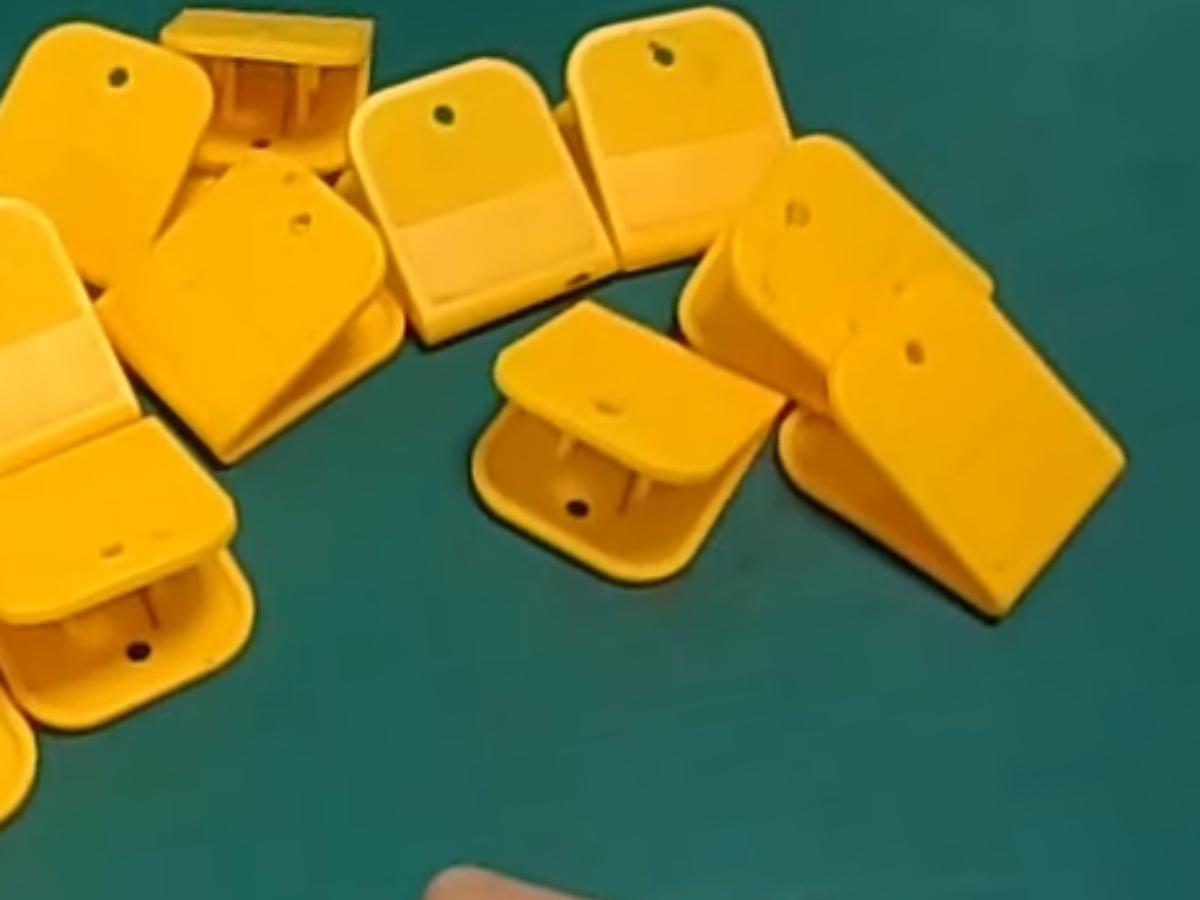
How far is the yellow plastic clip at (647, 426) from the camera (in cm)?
34.7
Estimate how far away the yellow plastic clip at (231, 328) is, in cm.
37.1
